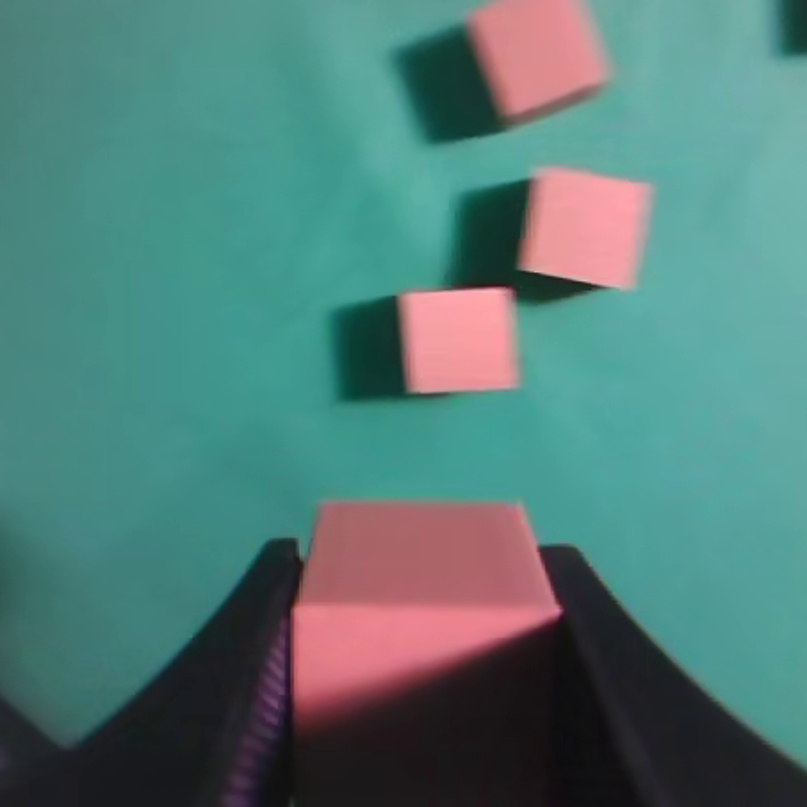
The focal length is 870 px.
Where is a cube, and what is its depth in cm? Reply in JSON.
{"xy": [537, 43], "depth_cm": 24.2}
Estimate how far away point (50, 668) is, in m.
0.301
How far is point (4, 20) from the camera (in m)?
0.280
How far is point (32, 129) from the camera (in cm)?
28.3
